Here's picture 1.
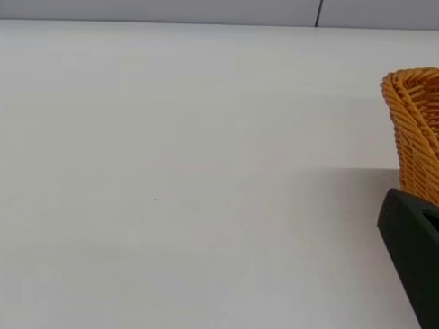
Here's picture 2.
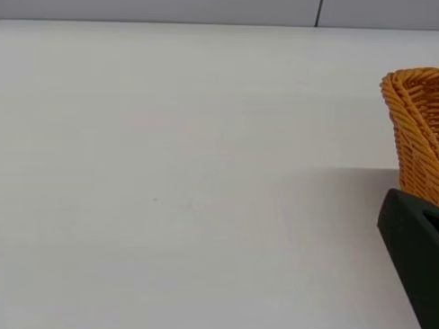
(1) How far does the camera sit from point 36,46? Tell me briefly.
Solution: Somewhere near 668 mm.
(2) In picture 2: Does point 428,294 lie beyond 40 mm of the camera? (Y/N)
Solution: Y.
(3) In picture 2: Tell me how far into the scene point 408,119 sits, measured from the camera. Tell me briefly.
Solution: I'd estimate 440 mm.
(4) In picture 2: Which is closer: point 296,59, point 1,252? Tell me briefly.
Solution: Closer: point 1,252
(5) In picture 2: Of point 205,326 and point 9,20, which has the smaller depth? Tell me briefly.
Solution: Looks like point 205,326.
